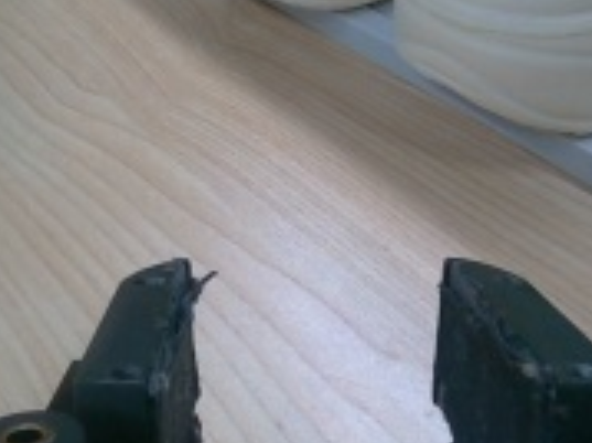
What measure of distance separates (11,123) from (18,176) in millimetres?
29

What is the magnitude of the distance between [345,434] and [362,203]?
0.07m

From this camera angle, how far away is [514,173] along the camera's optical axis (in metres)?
0.21

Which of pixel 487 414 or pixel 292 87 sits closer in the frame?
pixel 487 414

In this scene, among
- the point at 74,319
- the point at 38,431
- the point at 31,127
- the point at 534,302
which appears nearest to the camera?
the point at 38,431

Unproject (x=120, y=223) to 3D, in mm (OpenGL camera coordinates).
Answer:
(-57, -1, -231)

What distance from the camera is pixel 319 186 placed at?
0.23 m

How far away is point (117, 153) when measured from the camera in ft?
0.82

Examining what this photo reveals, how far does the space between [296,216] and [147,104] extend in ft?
0.27

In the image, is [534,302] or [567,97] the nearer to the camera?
[534,302]

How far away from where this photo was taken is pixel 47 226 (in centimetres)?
23.6

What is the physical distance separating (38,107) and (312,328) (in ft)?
0.49

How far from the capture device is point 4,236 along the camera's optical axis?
23.7 cm

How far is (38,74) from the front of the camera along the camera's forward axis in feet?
0.94

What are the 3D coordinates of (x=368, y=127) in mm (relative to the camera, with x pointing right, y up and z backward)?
(23, 30, -237)

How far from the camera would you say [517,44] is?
0.18 metres

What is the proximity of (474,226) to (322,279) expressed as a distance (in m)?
0.04

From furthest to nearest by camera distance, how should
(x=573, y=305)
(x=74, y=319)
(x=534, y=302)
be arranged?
(x=74, y=319), (x=573, y=305), (x=534, y=302)

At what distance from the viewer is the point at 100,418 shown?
0.07 meters

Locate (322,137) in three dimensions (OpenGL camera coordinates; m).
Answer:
(0.008, 0.027, -0.238)

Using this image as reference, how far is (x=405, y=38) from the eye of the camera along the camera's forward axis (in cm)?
21.3

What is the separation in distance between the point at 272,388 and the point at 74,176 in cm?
11.1

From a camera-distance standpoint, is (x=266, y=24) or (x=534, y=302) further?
(x=266, y=24)
